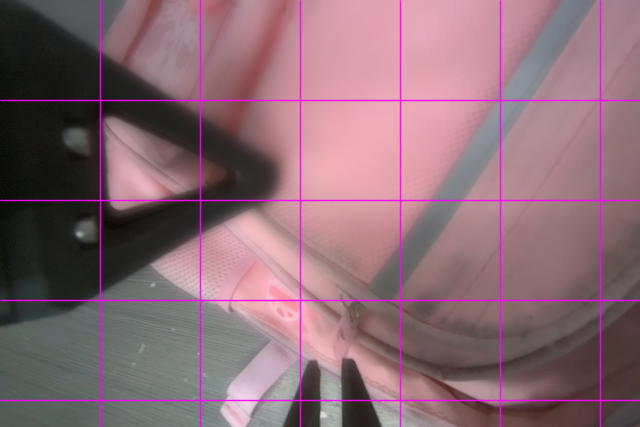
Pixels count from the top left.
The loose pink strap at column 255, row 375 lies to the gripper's left.
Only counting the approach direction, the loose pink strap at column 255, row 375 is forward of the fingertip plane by 7 cm.
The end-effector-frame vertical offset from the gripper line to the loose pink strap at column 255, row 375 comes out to 10 cm down.
